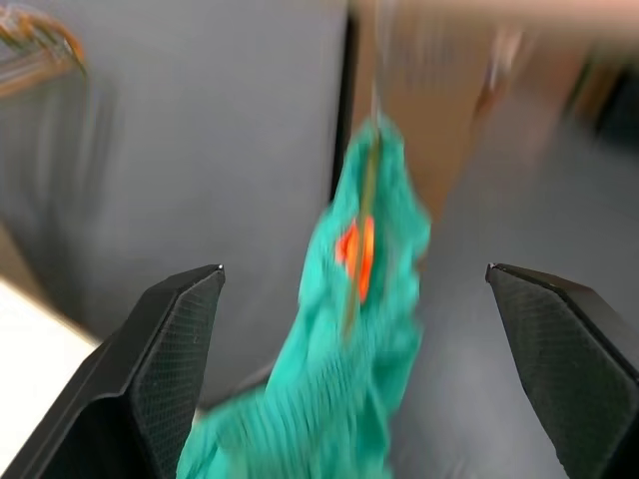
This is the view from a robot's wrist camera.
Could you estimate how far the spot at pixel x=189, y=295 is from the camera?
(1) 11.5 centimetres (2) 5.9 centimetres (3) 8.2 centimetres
(3) 8.2 centimetres
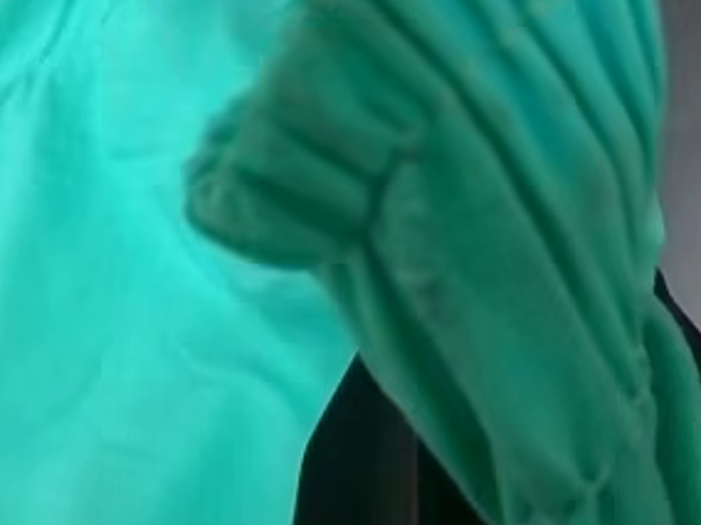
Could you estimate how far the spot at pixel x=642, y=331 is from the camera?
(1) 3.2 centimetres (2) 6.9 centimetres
(2) 6.9 centimetres
